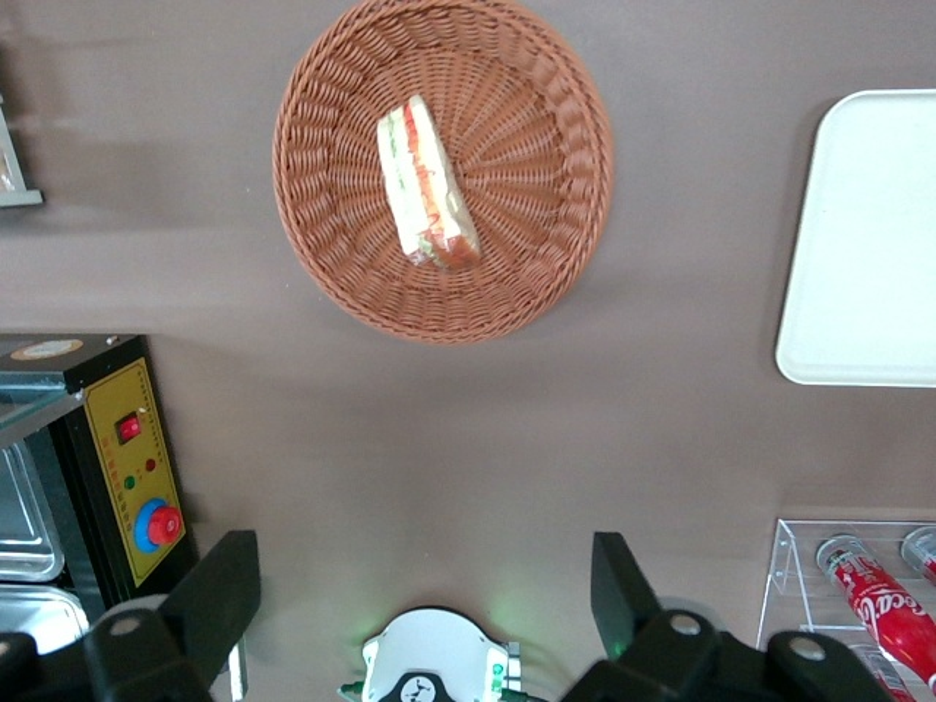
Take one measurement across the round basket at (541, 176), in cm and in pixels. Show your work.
True size: about 29.0 cm
Edges: (272, 171), (612, 171)
Apparent size = 612 - 272 = 340 px
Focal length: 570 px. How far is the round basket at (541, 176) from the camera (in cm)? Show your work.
Distance from the camera = focal length * true size / apparent size = 570 * 29.0 / 340 = 48.6 cm
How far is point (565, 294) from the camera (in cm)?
56.1
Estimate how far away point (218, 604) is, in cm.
12.5
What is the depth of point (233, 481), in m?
0.68
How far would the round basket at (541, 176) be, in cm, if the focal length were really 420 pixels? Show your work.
Distance from the camera = focal length * true size / apparent size = 420 * 29.0 / 340 = 35.8 cm
